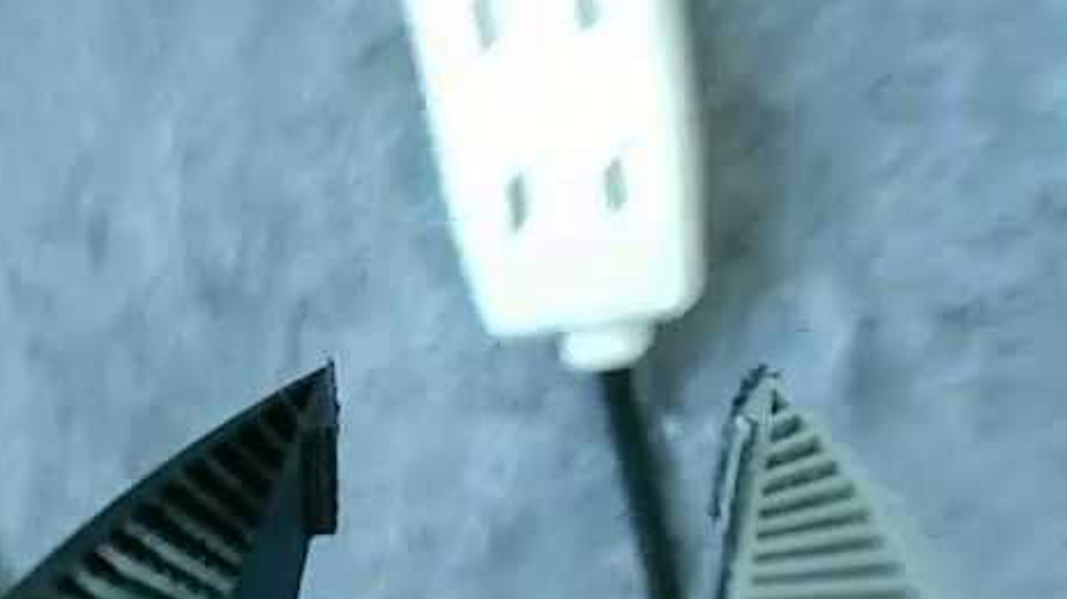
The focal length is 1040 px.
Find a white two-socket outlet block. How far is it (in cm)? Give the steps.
Pixel: (545, 17)
Opposite edges: (440, 167), (695, 113)
Size in pixels = sqrt((695 - 440)^2 + (167 - 113)^2) = 261 px
True size ≈ 3.2 cm
Distance = focal length * true size / size in pixels = 1040 * 3.2 / 261 = 12.8 cm
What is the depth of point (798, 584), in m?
0.089
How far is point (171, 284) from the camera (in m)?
0.175
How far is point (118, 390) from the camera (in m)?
0.184
